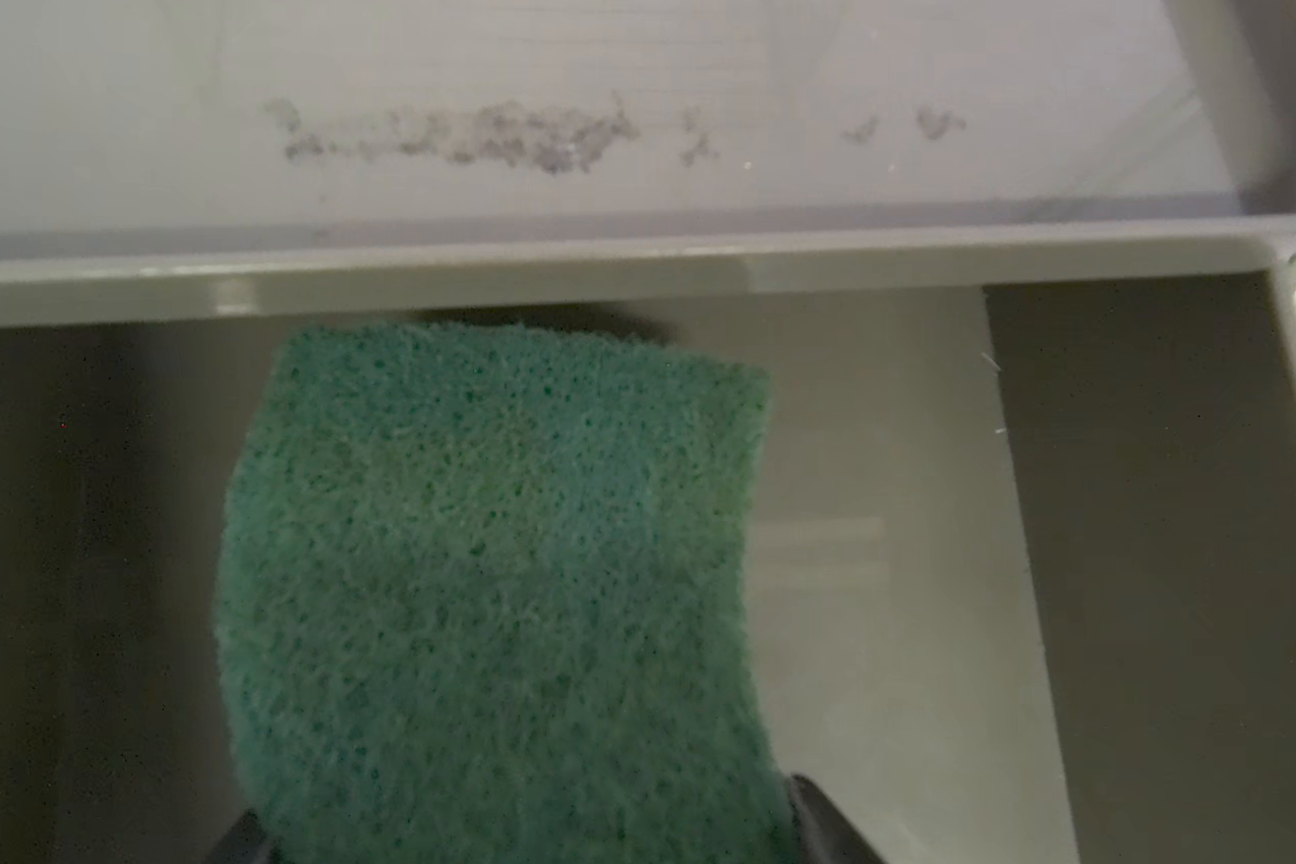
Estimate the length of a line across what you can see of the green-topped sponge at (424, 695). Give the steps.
Physical span ≈ 6.0 cm
Opposite edges: (226, 710), (750, 671)
Apparent span = √((750 − 226)² + (710 − 671)²) = 525 px
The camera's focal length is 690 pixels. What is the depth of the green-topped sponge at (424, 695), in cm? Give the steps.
Depth = focal length × physical span ÷ apparent span = 690 × 6.0 ÷ 525 = 7.9 cm
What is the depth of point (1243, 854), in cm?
10.1
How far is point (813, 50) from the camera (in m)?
0.094
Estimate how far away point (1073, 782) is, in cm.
13.1
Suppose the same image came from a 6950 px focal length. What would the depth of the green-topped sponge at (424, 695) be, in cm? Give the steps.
Depth = focal length × physical span ÷ apparent span = 6950 × 6.0 ÷ 525 = 79.4 cm
